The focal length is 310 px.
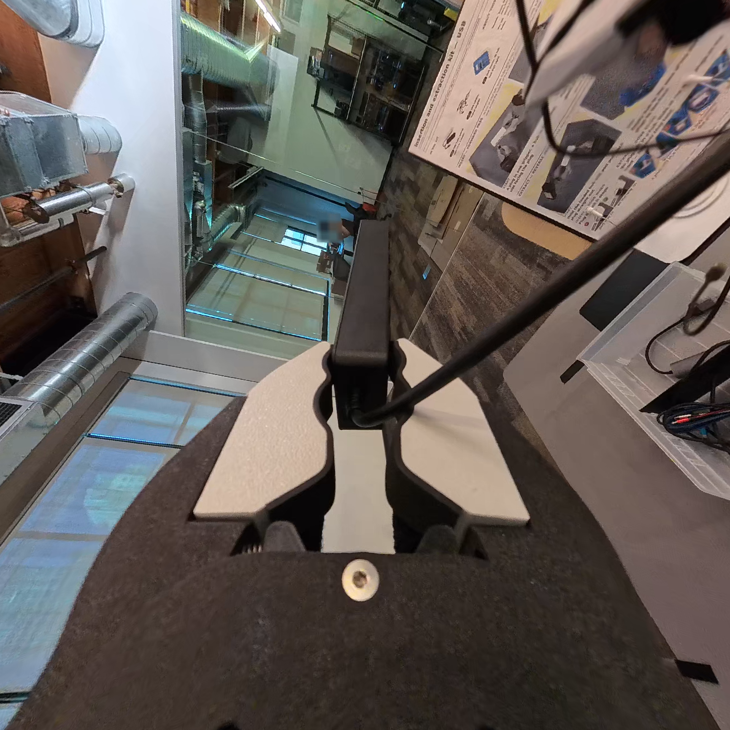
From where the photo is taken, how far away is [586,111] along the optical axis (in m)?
0.47

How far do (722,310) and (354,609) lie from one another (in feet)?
2.47

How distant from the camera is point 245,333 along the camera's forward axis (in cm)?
354.3

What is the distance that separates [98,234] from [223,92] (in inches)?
143.22

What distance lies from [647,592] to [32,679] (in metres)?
2.81

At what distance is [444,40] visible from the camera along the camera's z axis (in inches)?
186.39

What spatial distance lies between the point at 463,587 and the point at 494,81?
0.70 m

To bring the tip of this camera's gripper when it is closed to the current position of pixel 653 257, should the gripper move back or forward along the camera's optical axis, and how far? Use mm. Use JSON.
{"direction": "forward", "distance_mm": 471}

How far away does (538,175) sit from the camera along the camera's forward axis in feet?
1.71

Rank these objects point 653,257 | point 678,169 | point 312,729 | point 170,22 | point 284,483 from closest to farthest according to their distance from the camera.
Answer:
1. point 312,729
2. point 284,483
3. point 678,169
4. point 653,257
5. point 170,22

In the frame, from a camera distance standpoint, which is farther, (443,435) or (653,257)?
(653,257)

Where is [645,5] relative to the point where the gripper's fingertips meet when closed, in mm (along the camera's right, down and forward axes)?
(140, -170, 8)

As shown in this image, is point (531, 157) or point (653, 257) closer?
point (531, 157)

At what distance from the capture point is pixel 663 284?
1.696 ft

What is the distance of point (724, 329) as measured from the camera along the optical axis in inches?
19.45

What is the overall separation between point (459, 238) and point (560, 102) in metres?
2.67

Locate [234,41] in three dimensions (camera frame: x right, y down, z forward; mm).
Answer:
(-1874, -4653, 4407)

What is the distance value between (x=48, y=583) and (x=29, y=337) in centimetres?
195.5

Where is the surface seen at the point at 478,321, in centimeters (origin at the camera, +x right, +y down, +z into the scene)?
(87.7, -33.7, 237.3)

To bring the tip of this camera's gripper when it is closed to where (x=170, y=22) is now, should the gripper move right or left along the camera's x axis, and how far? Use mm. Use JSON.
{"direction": "left", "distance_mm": 1184}

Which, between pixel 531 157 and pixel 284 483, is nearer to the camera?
pixel 284 483

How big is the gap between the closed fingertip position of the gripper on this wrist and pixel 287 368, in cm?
4.7

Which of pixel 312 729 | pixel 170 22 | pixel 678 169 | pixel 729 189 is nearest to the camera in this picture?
pixel 312 729

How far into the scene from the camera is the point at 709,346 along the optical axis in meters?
0.51

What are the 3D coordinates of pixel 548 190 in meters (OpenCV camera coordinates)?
(0.317, -0.301, 0.528)

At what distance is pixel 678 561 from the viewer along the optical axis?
486mm

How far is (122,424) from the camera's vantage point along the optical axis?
9.132 ft
